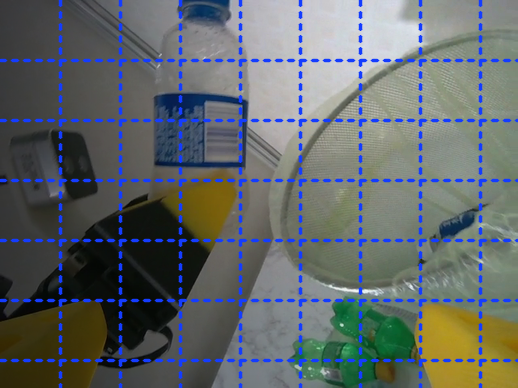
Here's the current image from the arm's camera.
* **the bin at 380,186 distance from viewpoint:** 43.1 centimeters.
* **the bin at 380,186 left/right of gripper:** Right.
